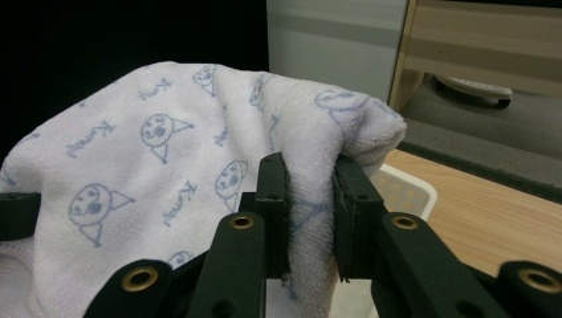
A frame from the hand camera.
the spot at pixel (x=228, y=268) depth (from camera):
5.5 cm
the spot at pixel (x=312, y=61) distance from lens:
138.9 cm
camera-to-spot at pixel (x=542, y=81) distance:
102.2 cm
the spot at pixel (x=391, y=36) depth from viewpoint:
118.5 cm
